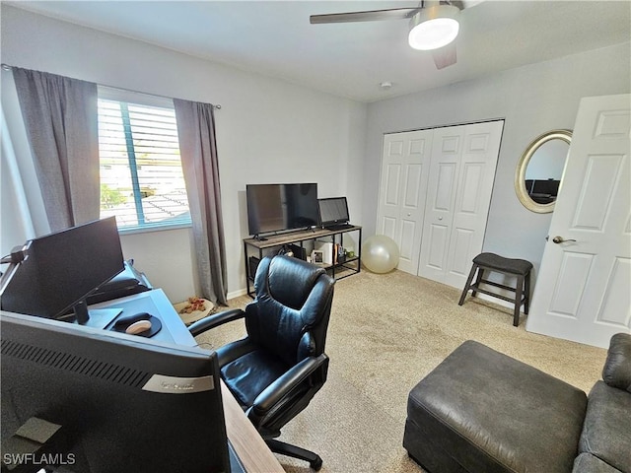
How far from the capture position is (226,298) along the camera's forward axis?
9.50 feet

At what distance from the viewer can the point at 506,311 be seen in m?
2.83

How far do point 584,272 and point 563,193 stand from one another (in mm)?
700

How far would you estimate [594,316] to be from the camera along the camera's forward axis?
2250 mm

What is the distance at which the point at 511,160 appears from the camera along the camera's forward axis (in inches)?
108

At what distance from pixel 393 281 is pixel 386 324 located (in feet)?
3.58

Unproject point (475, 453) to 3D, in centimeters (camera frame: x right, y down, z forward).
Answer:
(66, 89, 107)

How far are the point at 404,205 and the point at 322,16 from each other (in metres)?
2.76

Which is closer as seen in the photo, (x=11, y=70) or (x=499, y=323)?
(x=11, y=70)

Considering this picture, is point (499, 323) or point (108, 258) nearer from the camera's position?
point (108, 258)

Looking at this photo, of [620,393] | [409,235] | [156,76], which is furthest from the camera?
[409,235]

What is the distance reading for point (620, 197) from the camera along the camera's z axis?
201 cm

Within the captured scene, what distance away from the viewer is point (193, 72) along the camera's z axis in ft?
7.92

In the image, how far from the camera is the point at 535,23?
1.82 m

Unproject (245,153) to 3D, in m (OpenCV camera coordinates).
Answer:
(-0.77, -0.92, 2.88)

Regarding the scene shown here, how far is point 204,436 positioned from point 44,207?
239 cm

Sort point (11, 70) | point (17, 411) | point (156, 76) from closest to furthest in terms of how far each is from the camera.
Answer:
1. point (17, 411)
2. point (11, 70)
3. point (156, 76)

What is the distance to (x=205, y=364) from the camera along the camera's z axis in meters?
0.39

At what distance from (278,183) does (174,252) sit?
54.2 inches

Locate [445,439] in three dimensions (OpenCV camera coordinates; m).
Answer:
(0.58, 0.91, 1.17)

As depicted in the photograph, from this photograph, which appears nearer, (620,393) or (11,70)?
(620,393)

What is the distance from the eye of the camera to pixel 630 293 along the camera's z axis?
209cm

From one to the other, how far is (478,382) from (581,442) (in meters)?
0.37
